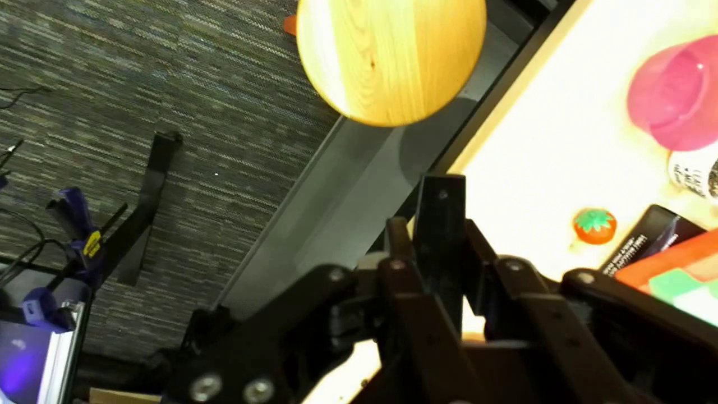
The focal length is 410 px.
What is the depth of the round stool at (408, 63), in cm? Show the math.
Real span ≈ 31.8 cm
Opposite edges: (302, 63), (475, 63)
Span in the image = 475 - 302 = 173 px
Distance from the camera = focal length · real span / span in the image = 410 · 31.8 / 173 = 75.4 cm
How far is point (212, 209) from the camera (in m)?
1.516
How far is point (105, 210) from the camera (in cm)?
146.7
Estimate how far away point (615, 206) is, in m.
0.525
